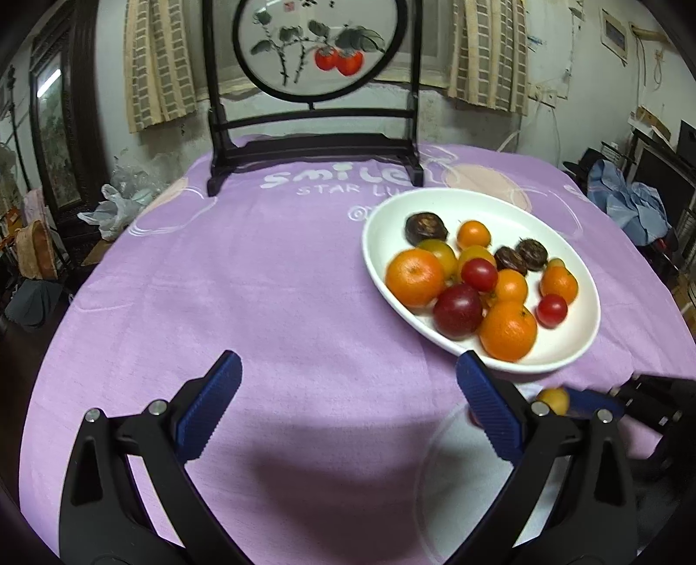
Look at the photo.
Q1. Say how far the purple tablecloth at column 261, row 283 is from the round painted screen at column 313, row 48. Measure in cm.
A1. 36.3 cm.

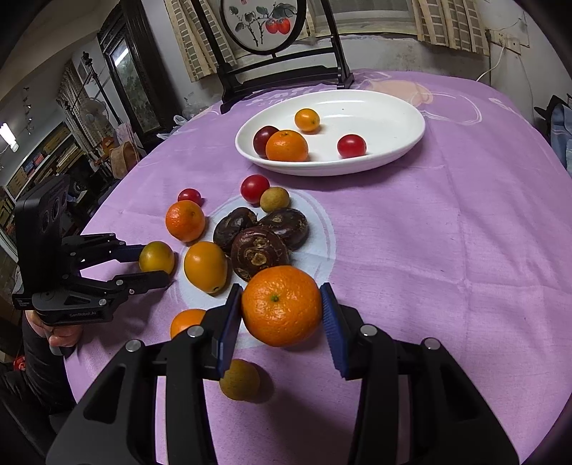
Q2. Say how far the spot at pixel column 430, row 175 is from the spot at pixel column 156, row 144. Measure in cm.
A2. 194.6 cm.

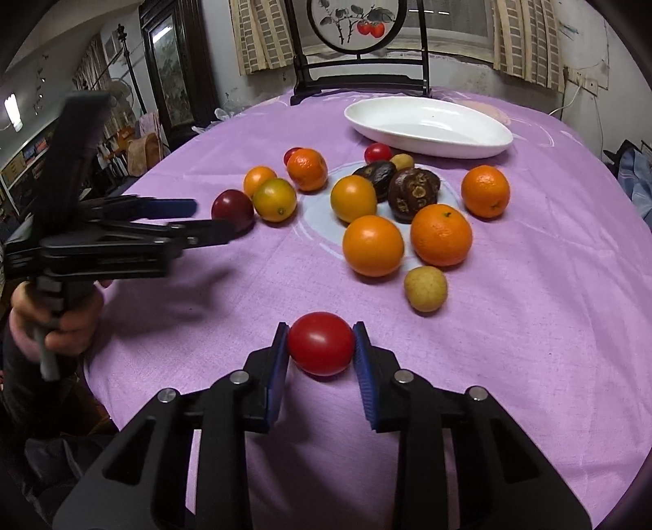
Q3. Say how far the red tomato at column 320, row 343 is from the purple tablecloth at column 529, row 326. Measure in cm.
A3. 12.7 cm.

